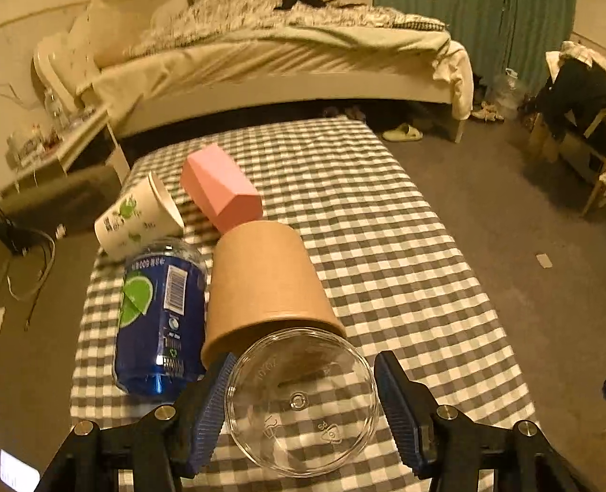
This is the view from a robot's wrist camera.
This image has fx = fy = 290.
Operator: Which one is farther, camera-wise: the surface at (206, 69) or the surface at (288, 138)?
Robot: The surface at (206, 69), it's more distant.
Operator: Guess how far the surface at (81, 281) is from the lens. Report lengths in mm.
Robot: Somewhere near 513 millimetres.
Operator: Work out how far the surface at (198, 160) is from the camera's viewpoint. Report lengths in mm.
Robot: It's 281 millimetres away.
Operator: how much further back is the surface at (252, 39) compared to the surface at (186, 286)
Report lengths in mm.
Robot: It's 823 millimetres deeper.
